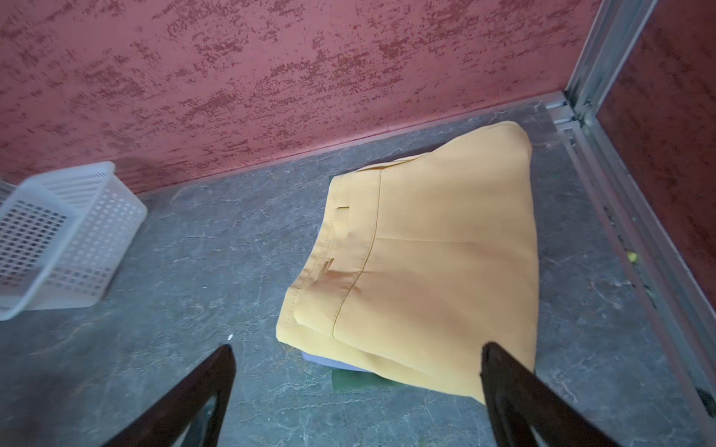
After a 5 centimetres push forward along its pointing axis, is the end effector still shy of the yellow skirt at pixel (x=416, y=284)? (yes/no)
Yes
gripper to the yellow skirt at pixel (x=416, y=284): go left or go right?
Right
